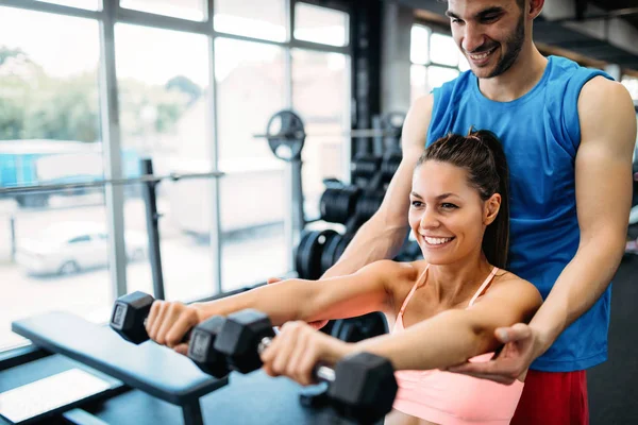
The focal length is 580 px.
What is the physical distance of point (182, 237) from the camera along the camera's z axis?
5258 millimetres

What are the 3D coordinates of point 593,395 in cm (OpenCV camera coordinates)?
(142, 95, 298)

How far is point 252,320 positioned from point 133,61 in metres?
3.88

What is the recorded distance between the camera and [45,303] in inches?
167

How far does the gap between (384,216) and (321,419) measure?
69.3 inches

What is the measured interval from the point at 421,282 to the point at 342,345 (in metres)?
0.54

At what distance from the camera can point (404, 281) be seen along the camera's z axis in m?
1.21

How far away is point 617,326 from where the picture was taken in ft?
13.1

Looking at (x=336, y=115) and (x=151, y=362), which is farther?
(x=336, y=115)

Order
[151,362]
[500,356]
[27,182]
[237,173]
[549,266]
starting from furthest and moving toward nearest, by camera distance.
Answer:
[237,173] > [27,182] > [151,362] > [549,266] > [500,356]

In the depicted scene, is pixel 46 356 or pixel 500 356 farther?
pixel 46 356

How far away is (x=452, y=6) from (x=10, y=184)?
134 inches

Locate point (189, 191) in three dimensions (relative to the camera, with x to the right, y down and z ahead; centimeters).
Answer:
(-113, -18, 505)

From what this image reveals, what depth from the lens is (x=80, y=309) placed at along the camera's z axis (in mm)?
4301

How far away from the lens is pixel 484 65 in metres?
1.05

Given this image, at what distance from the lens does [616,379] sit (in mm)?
3180

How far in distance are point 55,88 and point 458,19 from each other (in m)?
3.46

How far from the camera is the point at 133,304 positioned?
2.90ft

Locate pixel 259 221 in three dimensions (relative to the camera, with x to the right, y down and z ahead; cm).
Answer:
(-61, 9, 598)

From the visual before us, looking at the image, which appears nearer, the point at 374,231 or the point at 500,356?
the point at 500,356

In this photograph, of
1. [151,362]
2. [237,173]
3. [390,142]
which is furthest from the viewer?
[390,142]

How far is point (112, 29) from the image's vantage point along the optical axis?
397 centimetres

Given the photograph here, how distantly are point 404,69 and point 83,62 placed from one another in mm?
3925
